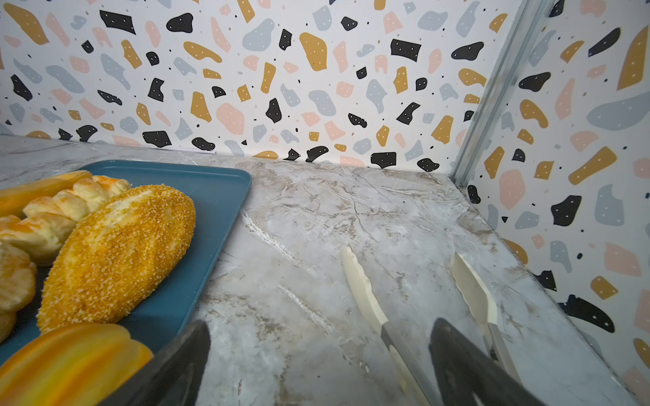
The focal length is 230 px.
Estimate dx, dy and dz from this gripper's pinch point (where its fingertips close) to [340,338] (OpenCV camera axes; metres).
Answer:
(0.019, 0.063, 0.107)

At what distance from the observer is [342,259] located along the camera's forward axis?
0.260 m

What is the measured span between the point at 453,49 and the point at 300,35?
0.270 meters

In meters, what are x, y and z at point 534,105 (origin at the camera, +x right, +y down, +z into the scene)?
(0.343, -0.144, 0.364)

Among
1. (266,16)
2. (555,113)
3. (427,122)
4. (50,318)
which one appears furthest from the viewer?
(427,122)

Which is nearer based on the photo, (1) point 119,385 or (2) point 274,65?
(1) point 119,385

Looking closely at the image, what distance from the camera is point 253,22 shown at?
1.280 ft

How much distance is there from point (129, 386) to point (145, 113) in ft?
1.841

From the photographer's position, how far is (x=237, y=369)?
0.177 metres

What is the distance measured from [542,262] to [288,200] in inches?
15.02

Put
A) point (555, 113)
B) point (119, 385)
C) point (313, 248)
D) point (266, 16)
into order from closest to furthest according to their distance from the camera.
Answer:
point (119, 385) < point (313, 248) < point (555, 113) < point (266, 16)

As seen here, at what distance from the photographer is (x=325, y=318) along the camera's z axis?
0.704 ft

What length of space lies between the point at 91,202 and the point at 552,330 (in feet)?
1.618

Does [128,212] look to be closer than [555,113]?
Yes

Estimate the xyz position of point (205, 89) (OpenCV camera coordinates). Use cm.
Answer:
(-22.5, -20.6, 44.7)

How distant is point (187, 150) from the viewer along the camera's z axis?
20.06 inches

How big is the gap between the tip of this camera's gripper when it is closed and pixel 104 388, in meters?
0.126

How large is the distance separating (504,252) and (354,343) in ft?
0.808

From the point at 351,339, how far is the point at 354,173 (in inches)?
11.91

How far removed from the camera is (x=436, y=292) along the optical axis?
24.7 cm

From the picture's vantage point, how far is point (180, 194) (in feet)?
0.878

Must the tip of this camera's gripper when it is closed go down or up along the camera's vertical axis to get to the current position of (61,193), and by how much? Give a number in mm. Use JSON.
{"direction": "up", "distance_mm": 58}

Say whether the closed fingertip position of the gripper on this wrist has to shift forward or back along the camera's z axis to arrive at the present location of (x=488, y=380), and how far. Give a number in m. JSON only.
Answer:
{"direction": "back", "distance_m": 0.031}

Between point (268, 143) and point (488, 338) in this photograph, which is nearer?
point (488, 338)

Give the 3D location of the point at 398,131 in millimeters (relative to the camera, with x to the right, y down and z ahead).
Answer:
(164, -137, 476)

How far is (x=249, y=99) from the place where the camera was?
454 millimetres

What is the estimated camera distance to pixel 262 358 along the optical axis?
7.25 inches
